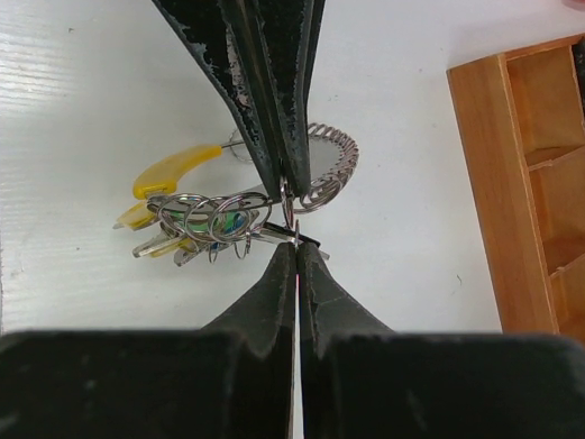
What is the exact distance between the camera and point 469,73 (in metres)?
0.32

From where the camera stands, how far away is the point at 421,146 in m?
0.33

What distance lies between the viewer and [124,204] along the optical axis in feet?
0.76

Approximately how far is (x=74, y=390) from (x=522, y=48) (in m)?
0.35

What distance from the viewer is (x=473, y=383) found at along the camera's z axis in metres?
0.03

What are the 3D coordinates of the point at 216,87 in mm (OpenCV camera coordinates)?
(-19, -33, 108)

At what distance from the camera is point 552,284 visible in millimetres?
401

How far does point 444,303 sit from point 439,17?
0.22 metres

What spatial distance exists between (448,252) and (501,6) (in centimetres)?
21.6

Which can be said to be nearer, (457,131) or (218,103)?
(218,103)

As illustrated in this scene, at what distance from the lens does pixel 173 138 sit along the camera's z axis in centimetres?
24.2

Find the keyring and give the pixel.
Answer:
[208, 216]

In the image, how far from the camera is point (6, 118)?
0.677 ft

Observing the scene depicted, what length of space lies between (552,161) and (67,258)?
13.11 inches

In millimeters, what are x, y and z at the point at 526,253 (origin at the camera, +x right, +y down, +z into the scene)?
(177, 25, 327)

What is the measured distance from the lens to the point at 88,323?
22.7 cm

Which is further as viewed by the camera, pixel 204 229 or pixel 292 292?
pixel 204 229

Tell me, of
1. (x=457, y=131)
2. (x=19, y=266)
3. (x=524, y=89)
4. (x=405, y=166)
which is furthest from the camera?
(x=524, y=89)
